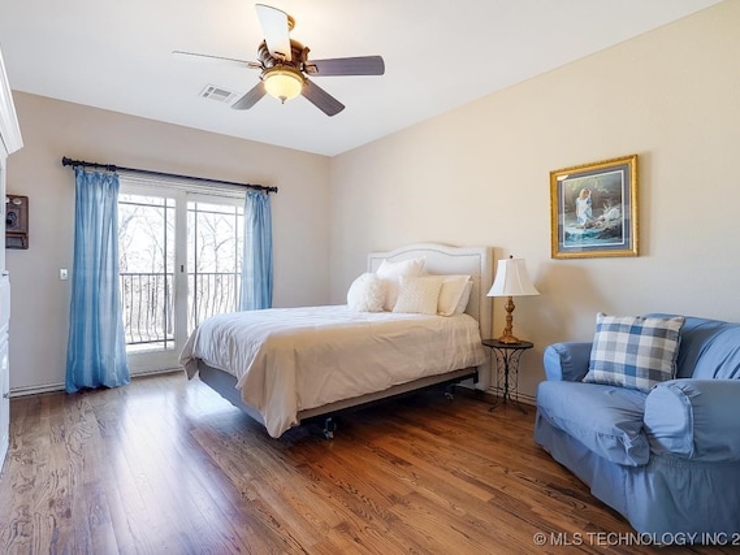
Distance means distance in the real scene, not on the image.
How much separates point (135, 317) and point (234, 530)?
3.24 m

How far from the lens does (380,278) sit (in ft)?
12.8

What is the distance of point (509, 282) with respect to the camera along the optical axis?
125 inches

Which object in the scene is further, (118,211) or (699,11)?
(118,211)

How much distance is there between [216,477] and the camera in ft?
7.05

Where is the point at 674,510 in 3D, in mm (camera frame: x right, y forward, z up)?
(1269, 1676, -974)

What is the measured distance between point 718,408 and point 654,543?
0.63m

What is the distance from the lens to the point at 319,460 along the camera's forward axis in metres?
2.38

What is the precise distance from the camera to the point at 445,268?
403 cm

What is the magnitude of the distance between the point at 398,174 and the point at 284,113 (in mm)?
1480

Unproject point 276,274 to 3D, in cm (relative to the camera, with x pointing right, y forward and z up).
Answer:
(-127, 518, 3)

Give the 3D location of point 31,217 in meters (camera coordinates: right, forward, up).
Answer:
(-3.18, 3.53, 0.56)

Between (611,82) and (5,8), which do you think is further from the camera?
(611,82)

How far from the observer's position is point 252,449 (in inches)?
98.7

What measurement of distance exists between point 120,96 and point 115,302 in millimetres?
1998

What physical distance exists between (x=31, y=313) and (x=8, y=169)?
134 cm

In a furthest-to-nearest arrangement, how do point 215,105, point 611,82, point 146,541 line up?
point 215,105, point 611,82, point 146,541

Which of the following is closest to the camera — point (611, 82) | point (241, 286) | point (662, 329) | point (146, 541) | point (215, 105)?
point (146, 541)

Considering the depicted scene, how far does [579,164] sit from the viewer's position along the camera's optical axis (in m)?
3.16

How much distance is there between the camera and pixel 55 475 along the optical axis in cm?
213

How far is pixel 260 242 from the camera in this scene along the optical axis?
4901mm

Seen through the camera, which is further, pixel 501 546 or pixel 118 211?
pixel 118 211

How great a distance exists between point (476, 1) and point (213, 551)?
10.5ft
